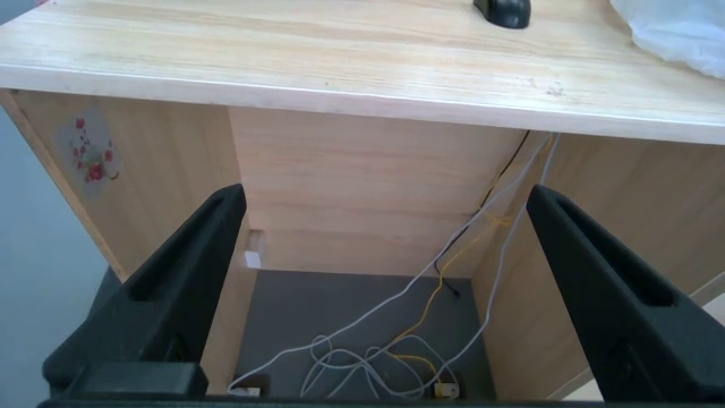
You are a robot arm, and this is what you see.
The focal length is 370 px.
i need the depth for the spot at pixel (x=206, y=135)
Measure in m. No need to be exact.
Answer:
0.66 m.
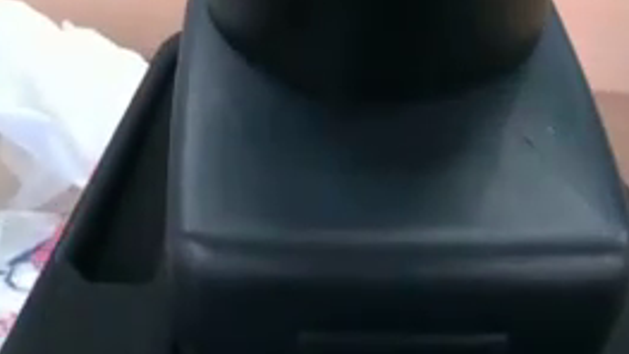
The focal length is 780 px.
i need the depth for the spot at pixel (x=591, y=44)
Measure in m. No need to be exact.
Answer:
0.48 m.
